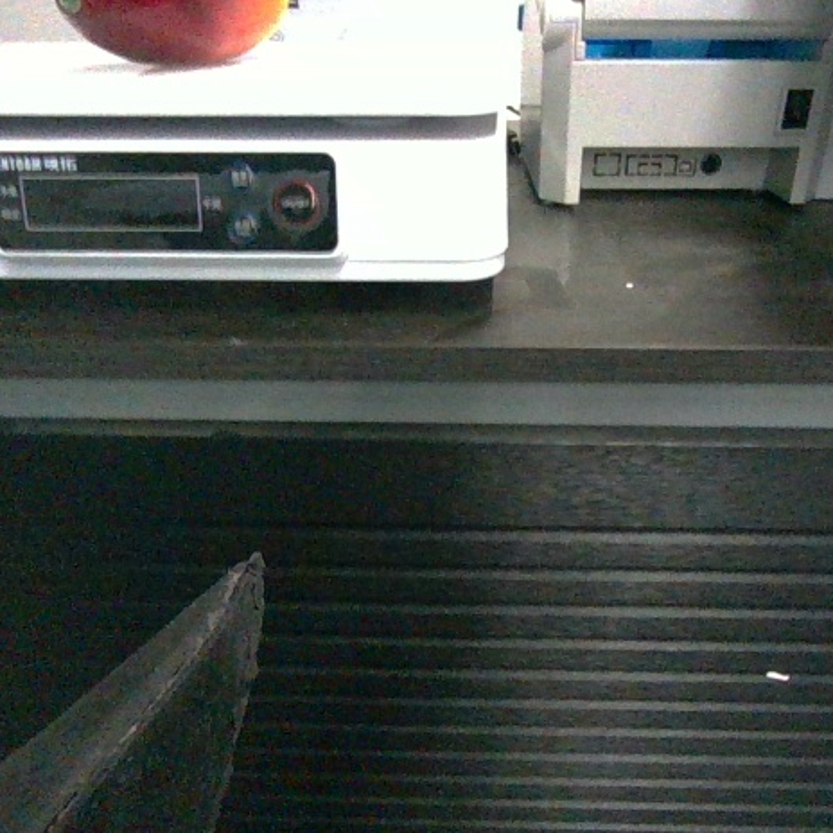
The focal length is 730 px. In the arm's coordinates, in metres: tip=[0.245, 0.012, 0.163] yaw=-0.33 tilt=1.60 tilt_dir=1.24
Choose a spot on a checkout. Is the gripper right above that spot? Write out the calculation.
Checkout: pixel (471, 584)
Where the gripper would land: (532, 795)
Error right in the image: about -0.015 m
Error up in the image: about 0.178 m
Image right, in the arm's axes = (cos(yaw), sin(yaw)) = (cos(-0.33), sin(-0.33)) = (0.946, -0.324)
Image up, in the arm's axes = (-sin(yaw), cos(yaw)) = (0.324, 0.946)
Move = error right * image right + error up * image up = -0.015 * (0.946, -0.324) + 0.178 * (0.324, 0.946) = (0.043, 0.173) m
Goal = tip + move = (0.245, 0.012) + (0.043, 0.173) = (0.288, 0.185) m
Distance to move = sqrt(0.043^2 + 0.173^2) = 0.178 m
Lined up (within 0.02 m)? 0.178 >= 0.02, so no
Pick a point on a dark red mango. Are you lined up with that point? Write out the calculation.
Dark red mango: pixel (171, 11)
Where the gripper would land: (532, 795)
Error right in the image: about -0.143 m
Error up in the image: about 0.264 m
Image right, in the arm's axes = (cos(yaw), sin(yaw)) = (cos(-0.33), sin(-0.33)) = (0.946, -0.324)
Image up, in the arm's axes = (-sin(yaw), cos(yaw)) = (0.324, 0.946)
Move = error right * image right + error up * image up = -0.143 * (0.946, -0.324) + 0.264 * (0.324, 0.946) = (-0.050, 0.296) m
Goal = tip + move = (0.245, 0.012) + (-0.050, 0.296) = (0.195, 0.308) m
Distance to move = sqrt((-0.050)^2 + 0.296^2) = 0.300 m
Lined up (within 0.02 m)? 0.300 >= 0.02, so no
